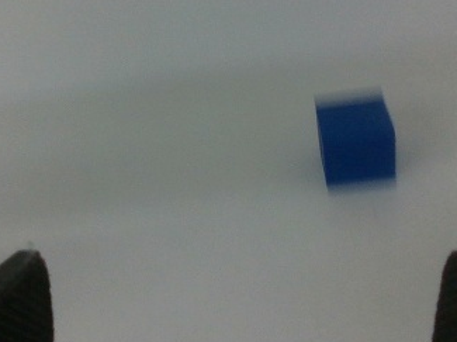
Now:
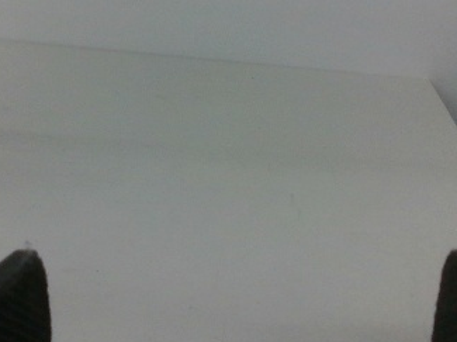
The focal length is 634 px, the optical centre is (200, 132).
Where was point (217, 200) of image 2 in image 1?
[302, 225]
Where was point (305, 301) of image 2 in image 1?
[411, 328]
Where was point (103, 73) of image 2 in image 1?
[162, 97]
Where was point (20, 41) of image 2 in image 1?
[76, 79]
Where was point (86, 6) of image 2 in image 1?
[129, 33]
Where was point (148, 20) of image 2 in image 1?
[191, 30]
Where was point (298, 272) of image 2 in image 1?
[398, 294]
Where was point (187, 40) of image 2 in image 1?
[235, 39]
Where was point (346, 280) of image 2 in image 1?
hidden
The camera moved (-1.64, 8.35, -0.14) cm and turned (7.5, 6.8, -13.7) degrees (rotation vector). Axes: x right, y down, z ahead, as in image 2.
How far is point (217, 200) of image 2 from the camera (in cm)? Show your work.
Same point in image 1: (302, 225)
Lens distortion: small
Without the rotation = (302, 225) rotated by (-7.5, -6.8, 13.7) degrees = (193, 323)
Shift in y = 323 - 200 = 123 px
Pixels from centre = 323 - 132 = 191 px
Depth = (focal length × move down - pixels from centre × move ahead) / shift = (634 × 8.35 - 191 × (-0.14)) / 123 = (5293.9 - (-26.74)) / 123 = 5320.64 / 123 = 43.3 cm
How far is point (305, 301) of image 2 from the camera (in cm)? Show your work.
Same point in image 1: (411, 328)
Lens distortion: small
Without the rotation = (411, 328) rotated by (-7.5, -6.8, 13.7) degrees = (277, 453)
Shift in y = 453 - 301 = 152 px
Pixels from centre = 453 - 132 = 321 px
Depth = (focal length × move down - pixels from centre × move ahead) / shift = (634 × 8.35 - 321 × (-0.14)) / 152 = (5293.9 - (-44.94)) / 152 = 5338.84 / 152 = 35.1 cm
